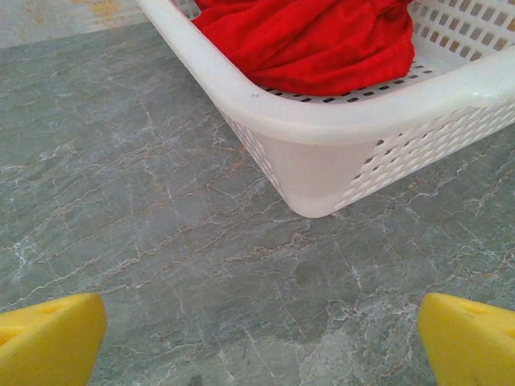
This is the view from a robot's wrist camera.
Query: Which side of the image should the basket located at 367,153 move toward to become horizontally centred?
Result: Left.
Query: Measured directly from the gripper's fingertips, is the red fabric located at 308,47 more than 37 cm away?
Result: No.
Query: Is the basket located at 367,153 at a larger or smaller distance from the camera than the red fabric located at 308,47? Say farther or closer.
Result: Closer.
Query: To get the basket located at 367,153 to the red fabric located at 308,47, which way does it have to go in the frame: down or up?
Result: Up.
